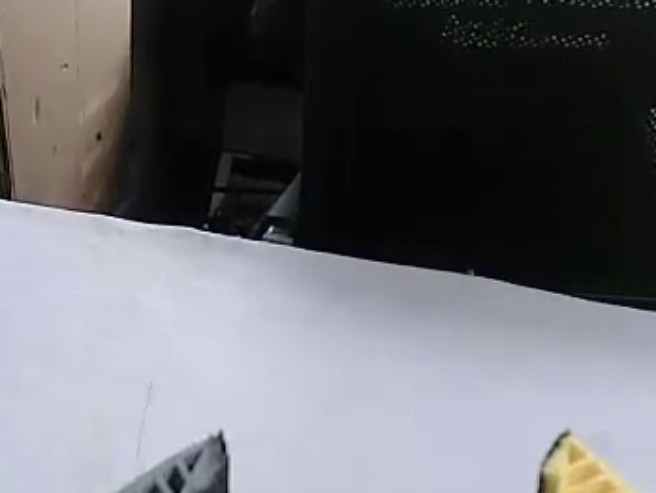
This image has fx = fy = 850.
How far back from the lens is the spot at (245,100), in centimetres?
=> approx. 224.9 centimetres
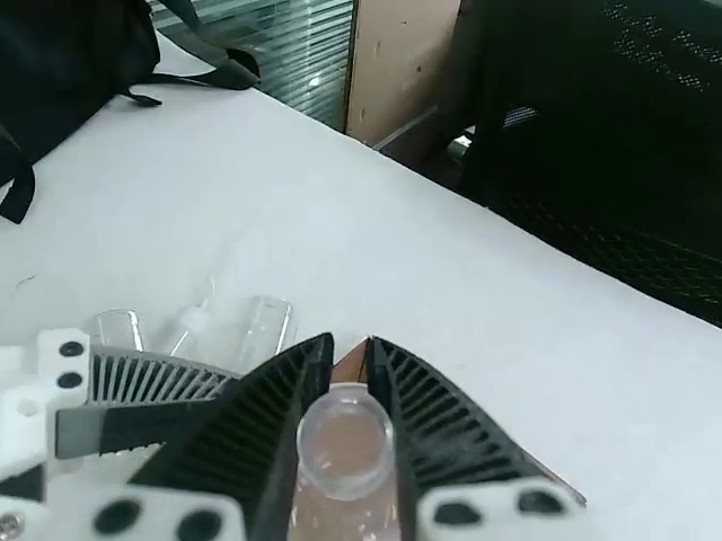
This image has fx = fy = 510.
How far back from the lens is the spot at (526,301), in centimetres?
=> approx. 46.9 centimetres
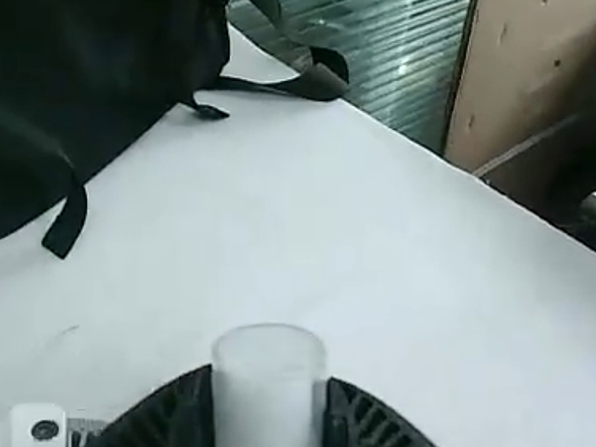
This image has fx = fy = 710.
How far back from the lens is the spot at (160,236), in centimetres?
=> approx. 56.1 centimetres
